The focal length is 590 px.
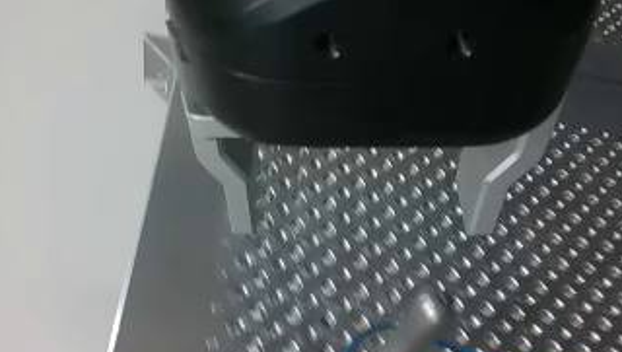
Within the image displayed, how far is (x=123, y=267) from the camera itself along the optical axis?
1.109 ft

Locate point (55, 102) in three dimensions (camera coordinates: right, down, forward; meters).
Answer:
(-0.174, -0.050, 0.407)

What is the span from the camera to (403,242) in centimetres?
37.9

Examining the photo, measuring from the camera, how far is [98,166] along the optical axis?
0.378 metres

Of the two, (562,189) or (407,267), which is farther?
(562,189)

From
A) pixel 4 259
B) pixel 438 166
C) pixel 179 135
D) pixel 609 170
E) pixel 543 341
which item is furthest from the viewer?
pixel 609 170

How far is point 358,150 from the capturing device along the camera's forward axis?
416mm

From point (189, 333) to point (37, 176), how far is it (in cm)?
14.1

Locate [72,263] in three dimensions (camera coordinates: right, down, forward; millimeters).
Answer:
(-134, 49, 334)

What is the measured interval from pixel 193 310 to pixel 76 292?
0.210ft

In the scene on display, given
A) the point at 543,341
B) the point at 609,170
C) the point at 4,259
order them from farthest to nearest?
the point at 609,170, the point at 543,341, the point at 4,259

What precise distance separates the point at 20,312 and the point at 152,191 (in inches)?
3.84

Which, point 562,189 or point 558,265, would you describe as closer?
point 558,265

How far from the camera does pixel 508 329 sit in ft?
1.180

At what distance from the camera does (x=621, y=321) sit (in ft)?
1.239

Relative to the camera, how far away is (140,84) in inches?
17.46

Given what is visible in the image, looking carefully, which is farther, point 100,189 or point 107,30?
point 107,30

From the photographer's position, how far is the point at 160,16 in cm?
49.3

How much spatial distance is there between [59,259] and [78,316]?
0.120 ft

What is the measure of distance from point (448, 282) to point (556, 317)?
72mm

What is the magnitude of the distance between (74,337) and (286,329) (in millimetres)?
111

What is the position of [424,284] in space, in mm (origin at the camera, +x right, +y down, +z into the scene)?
(70, 67, 363)

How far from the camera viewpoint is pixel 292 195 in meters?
0.382
